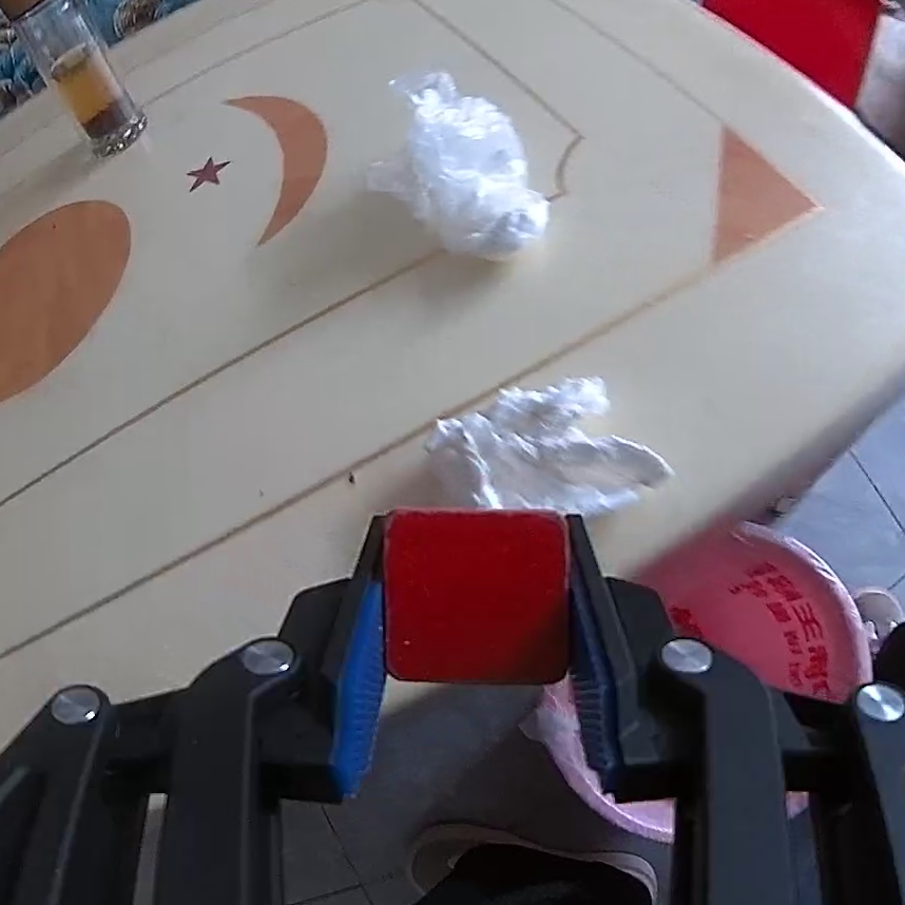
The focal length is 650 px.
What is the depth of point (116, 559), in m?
0.314
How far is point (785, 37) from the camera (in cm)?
59.5
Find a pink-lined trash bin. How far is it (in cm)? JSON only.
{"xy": [746, 588], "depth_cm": 52.8}
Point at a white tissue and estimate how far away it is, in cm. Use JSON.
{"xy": [523, 449], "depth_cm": 28.8}
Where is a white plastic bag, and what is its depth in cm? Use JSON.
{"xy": [459, 174], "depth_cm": 36.1}
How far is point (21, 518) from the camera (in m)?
0.332
